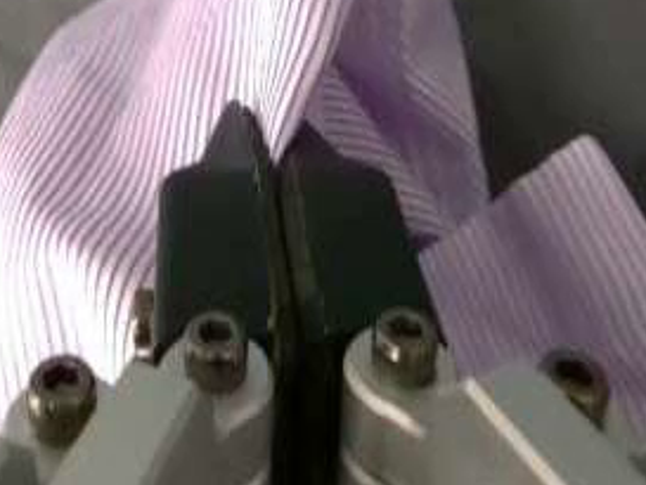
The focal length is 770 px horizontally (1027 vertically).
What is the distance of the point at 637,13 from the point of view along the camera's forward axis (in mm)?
223

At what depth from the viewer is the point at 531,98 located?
0.234 m

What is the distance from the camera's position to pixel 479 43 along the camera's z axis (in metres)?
0.245

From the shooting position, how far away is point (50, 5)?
14.71 inches
